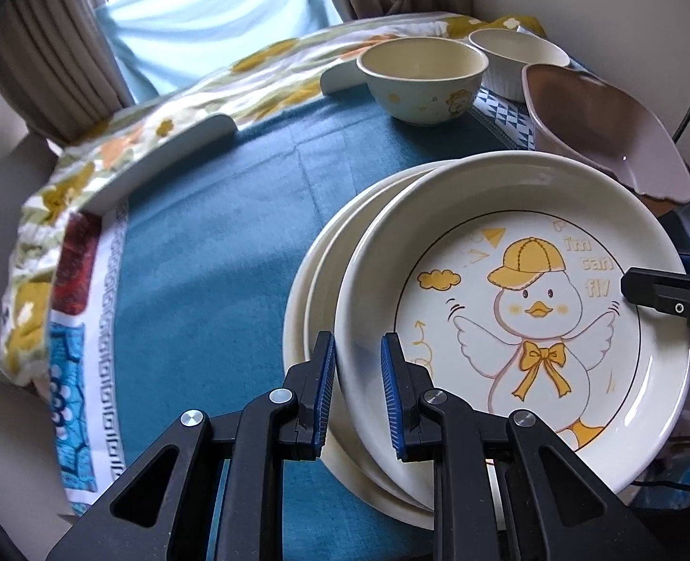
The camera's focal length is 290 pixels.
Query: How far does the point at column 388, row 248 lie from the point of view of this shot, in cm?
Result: 13.7
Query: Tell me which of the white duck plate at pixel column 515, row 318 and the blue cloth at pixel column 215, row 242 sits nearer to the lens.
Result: white duck plate
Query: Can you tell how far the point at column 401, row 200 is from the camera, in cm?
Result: 13.4
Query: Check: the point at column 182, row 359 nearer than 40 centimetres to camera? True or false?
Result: true
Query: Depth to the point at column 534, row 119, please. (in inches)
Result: 5.2
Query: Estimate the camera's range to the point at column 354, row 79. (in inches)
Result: 10.7
